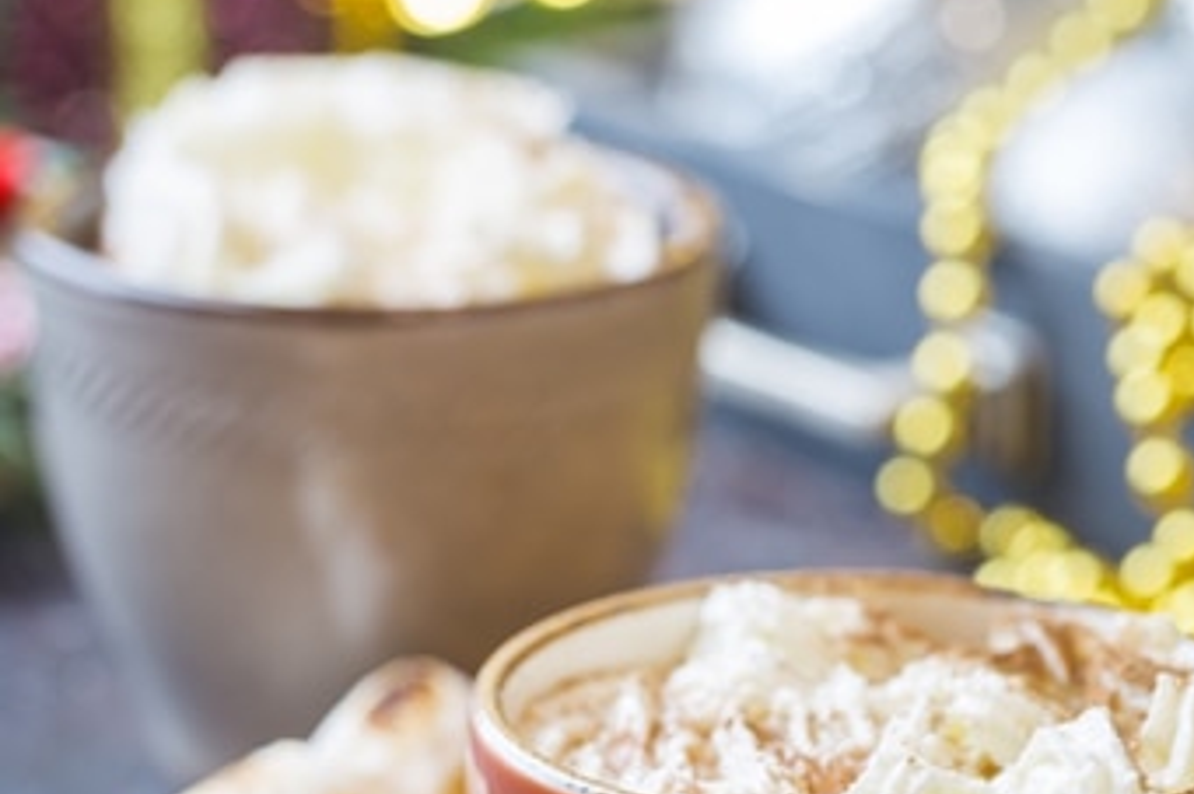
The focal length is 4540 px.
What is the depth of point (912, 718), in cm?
52.5
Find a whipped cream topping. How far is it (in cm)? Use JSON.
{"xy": [905, 715], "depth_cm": 53.0}
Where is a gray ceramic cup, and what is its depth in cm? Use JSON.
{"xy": [355, 470], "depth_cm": 63.4}
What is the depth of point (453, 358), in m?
0.63
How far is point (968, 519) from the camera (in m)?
0.77
